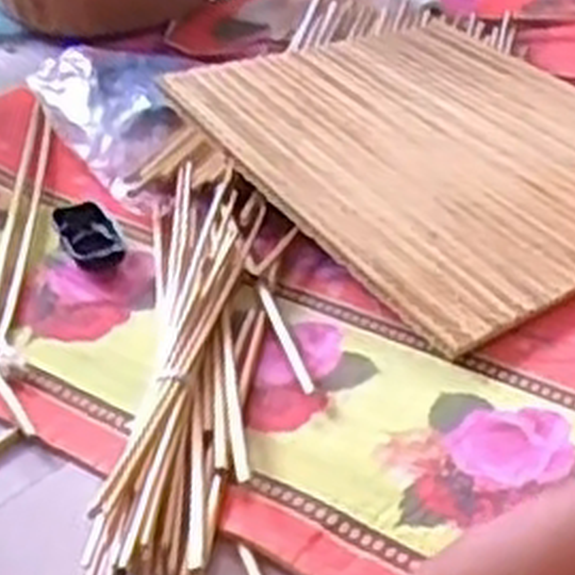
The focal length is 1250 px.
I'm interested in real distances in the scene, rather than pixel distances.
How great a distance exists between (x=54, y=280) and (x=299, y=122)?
29.1 centimetres

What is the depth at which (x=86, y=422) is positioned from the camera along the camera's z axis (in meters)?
1.033

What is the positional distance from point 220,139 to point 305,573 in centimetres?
51.1

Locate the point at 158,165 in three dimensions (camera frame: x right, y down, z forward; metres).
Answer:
(-0.132, -0.126, 1.292)

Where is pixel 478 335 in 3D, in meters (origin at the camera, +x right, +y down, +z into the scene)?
(0.162, 0.041, 1.060)

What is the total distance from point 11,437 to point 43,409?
1.46 inches

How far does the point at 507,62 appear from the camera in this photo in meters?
1.408

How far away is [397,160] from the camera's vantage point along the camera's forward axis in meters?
1.247

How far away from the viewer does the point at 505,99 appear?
4.408ft

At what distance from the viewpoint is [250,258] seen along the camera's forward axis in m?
1.217

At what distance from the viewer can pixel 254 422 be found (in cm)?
100.4

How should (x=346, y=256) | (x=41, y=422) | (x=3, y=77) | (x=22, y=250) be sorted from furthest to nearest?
1. (x=3, y=77)
2. (x=22, y=250)
3. (x=346, y=256)
4. (x=41, y=422)

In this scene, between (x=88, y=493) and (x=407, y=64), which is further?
(x=407, y=64)

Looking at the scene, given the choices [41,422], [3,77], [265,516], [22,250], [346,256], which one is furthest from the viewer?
[3,77]

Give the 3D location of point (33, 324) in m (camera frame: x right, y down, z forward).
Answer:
(-0.230, 0.033, 1.165)

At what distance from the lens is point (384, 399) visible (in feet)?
3.346

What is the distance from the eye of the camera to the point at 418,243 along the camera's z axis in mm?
1139

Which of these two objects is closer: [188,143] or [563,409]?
[563,409]

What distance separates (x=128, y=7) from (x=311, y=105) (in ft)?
1.498

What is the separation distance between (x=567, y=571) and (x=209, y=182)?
981 millimetres

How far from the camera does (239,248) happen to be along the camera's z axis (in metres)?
1.228

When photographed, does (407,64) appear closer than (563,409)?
No

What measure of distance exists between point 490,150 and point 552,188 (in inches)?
3.14
